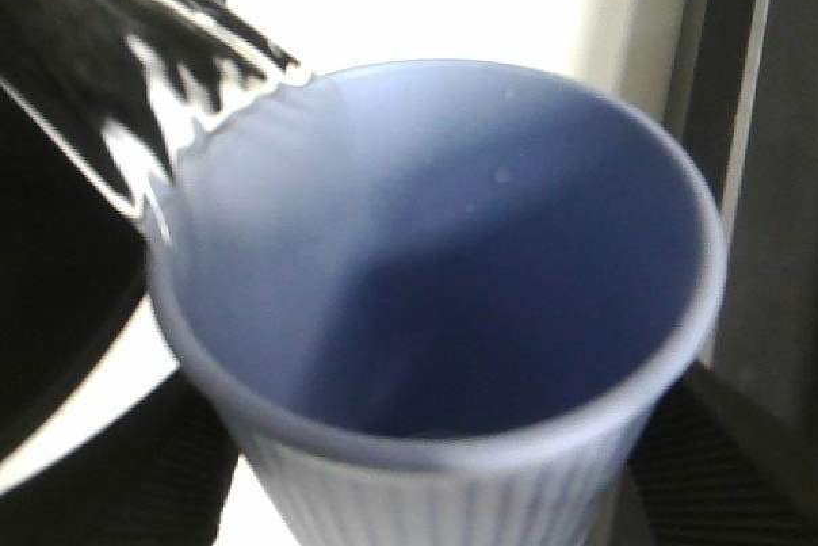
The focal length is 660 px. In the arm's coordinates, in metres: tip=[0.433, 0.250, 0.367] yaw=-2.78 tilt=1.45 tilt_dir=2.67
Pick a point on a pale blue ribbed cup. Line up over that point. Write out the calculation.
Pale blue ribbed cup: at (447, 304)
Where the gripper would land: (279, 361)
Error right in the image ≈ 0.020 m
Error up in the image ≈ -0.021 m (measured parallel to the ground, though from here the point appears above the landing spot)
Image right, in the arm's axes = (cos(yaw), sin(yaw)) = (cos(-2.78), sin(-2.78)) = (-0.935, -0.354)
Image up, in the arm's axes = (-sin(yaw), cos(yaw)) = (0.354, -0.935)
Move = error right × image right + error up × image up = 0.020 × (-0.935, -0.354) + (-0.021) × (0.354, -0.935) = (-0.026, 0.013) m
Target = tip + move = (0.433, 0.250) + (-0.026, 0.013) = (0.407, 0.263) m
Distance to move = √((-0.026)² + 0.013²) = 0.029 m
Already lined up (within 0.02 m)? 0.029 ≥ 0.02, so no
